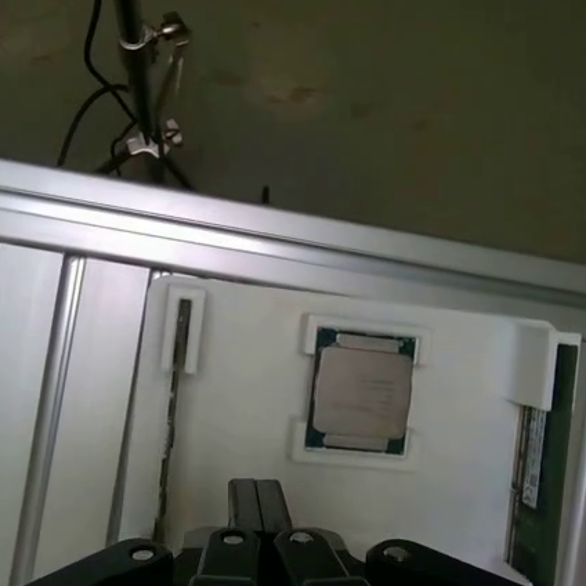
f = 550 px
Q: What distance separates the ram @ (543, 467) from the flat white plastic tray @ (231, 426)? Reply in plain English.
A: My estimate is 140 mm.
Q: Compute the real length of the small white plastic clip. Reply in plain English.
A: I'd put the small white plastic clip at 38 mm.
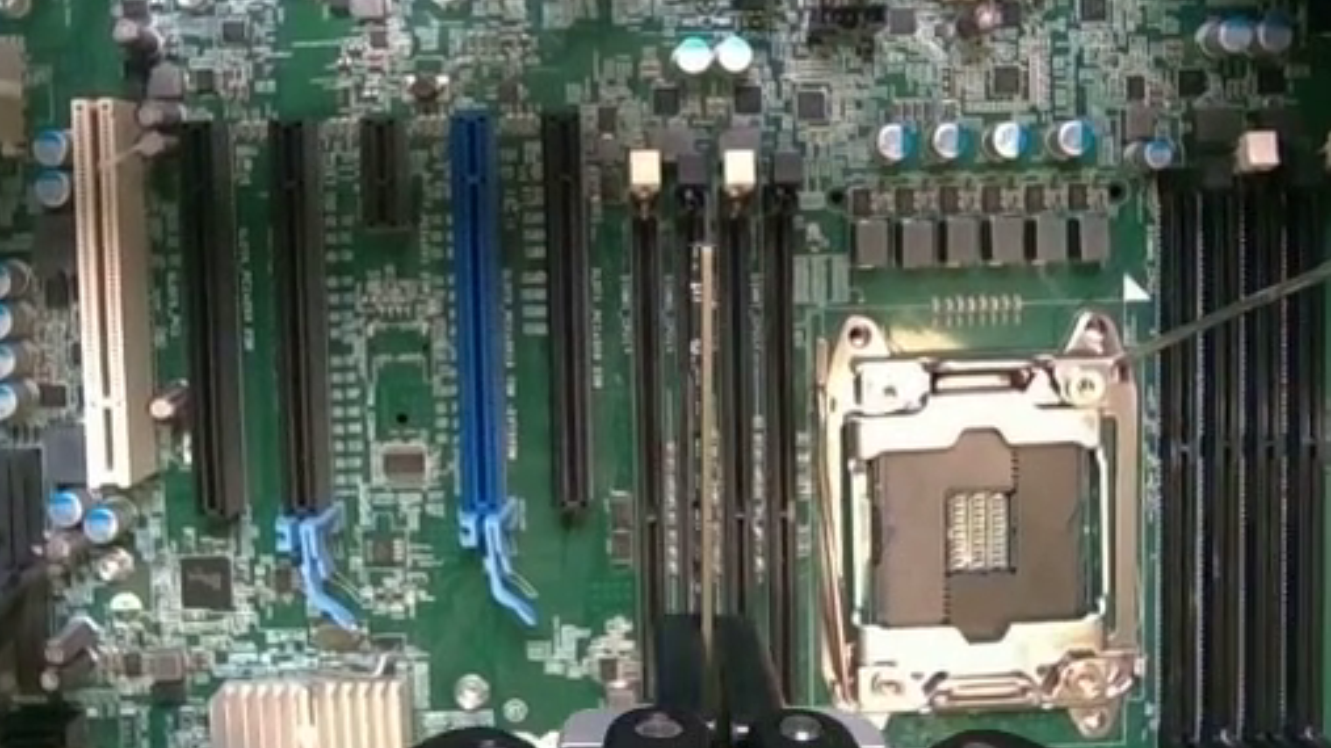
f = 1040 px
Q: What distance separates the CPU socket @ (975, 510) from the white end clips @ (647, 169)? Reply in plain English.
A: My estimate is 113 mm.
